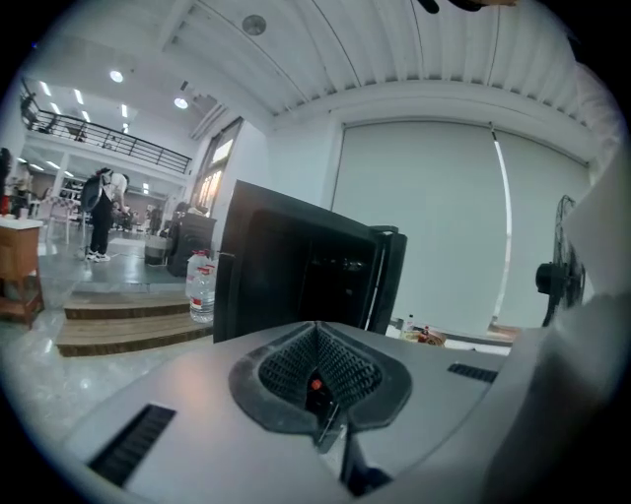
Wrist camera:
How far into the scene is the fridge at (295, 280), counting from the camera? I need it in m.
~0.63 m
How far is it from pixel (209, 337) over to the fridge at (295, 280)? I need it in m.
~1.37 m
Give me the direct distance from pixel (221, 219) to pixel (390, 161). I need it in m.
~3.02 m
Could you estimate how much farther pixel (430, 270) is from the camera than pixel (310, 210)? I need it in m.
~0.92 m
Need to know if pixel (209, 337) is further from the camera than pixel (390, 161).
no
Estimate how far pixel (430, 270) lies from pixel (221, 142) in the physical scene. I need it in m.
~7.37 m
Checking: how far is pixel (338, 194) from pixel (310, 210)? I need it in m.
~1.60 m
